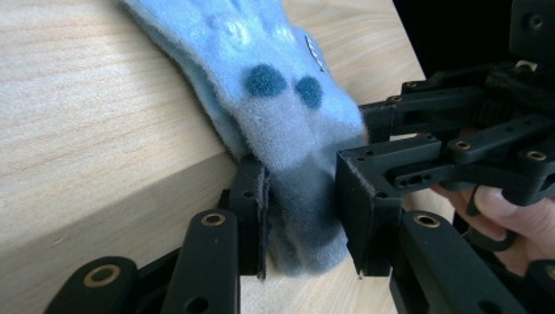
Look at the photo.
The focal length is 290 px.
The real-world distance between the glove located at column 275, row 98 and pixel column 398, row 117 is approximately eight centimetres.
The depth of pixel column 221, row 212 is seven centimetres.
When pixel column 278, row 251 and pixel column 500, row 111 are compared by camera distance, the farther is pixel column 500, row 111.
Between pixel column 398, row 117 and pixel column 314, row 161, the one more in the foreground is pixel column 314, row 161.
The distance from pixel column 278, row 251 to pixel column 221, row 212 is five centimetres.
The z-distance from the camera to the glove located at column 275, row 98 is ten centimetres.
Pixel column 536, row 17 sits fourteen centimetres from the camera.
